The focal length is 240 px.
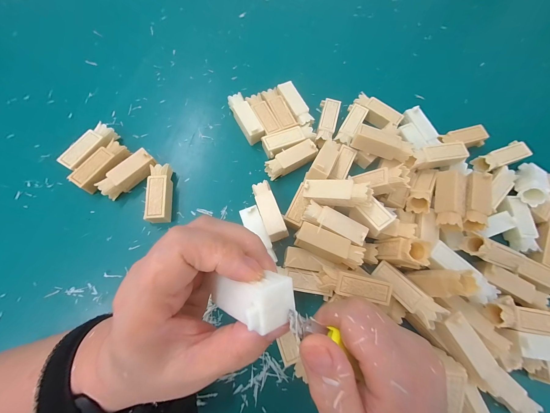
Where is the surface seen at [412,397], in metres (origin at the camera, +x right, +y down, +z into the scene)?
(0.059, 0.082, 0.102)

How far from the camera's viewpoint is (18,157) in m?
0.267

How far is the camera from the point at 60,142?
0.279 m

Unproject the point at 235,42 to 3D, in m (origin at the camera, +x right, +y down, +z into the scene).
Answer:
(-0.057, -0.238, 0.343)

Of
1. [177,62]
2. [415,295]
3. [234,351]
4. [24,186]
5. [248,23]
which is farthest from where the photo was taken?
[248,23]

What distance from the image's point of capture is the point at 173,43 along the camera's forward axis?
338 mm

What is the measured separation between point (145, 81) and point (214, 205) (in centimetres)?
20.1

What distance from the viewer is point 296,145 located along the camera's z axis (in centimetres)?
27.0

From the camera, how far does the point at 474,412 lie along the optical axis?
7.55 inches

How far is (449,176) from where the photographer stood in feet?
0.793

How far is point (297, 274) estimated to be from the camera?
0.737 ft

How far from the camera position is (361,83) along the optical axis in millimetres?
333

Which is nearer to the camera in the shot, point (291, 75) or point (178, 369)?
point (178, 369)

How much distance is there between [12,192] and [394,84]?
482 millimetres

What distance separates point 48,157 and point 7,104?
3.98 inches

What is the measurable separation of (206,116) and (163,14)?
0.208 metres

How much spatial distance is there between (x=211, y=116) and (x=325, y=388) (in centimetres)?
29.4

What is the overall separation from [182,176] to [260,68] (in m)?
0.193

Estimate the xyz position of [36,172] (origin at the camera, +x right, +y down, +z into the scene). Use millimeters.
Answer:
(-265, -38, 262)

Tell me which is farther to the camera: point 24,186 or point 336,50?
point 336,50

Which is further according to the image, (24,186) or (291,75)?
(291,75)

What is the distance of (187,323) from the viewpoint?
11.3cm

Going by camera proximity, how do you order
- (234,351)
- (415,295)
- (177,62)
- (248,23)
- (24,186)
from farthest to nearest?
(248,23) > (177,62) > (24,186) > (415,295) > (234,351)
